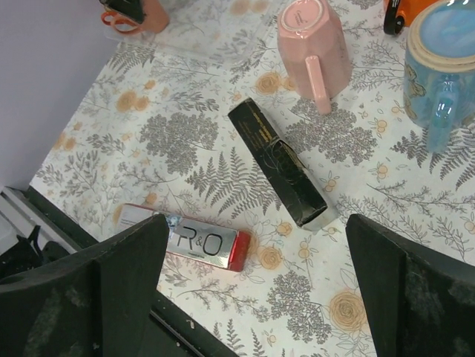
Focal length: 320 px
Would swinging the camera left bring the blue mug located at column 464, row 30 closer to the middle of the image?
no
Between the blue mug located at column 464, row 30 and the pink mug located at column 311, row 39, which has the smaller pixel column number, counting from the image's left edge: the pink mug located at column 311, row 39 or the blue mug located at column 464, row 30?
the pink mug
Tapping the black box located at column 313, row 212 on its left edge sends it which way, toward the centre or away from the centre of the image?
away from the centre
